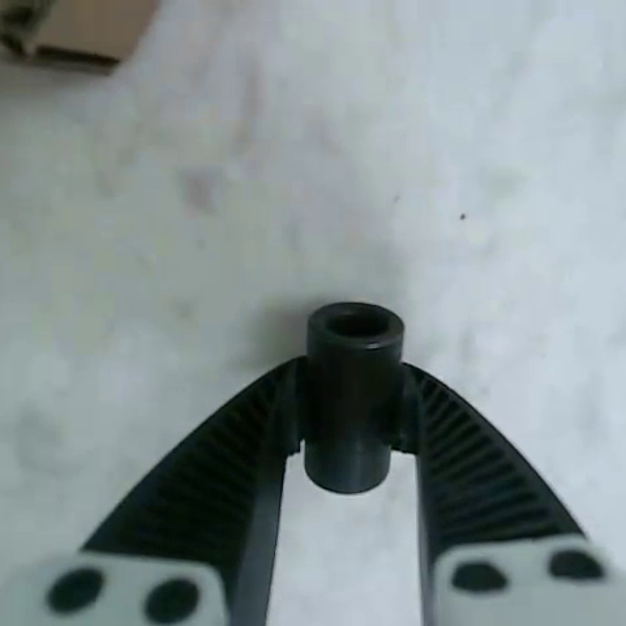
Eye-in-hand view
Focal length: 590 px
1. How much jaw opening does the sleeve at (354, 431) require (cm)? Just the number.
2.0
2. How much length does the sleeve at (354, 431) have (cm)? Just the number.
3.9
